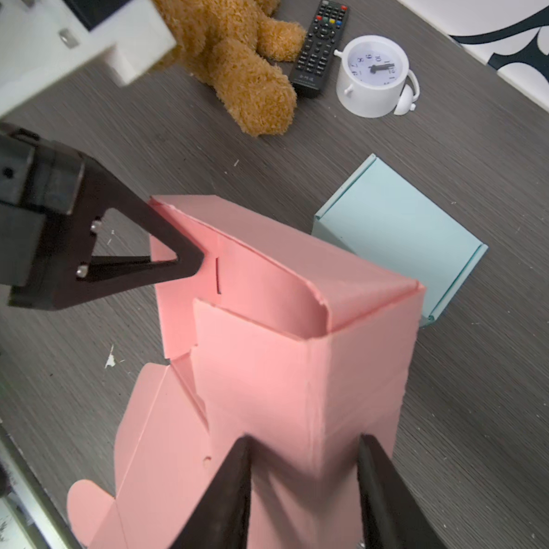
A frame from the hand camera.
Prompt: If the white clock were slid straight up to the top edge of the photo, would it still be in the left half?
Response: no

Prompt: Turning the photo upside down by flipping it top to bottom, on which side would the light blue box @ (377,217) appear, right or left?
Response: right

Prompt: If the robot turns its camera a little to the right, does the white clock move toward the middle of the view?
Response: yes

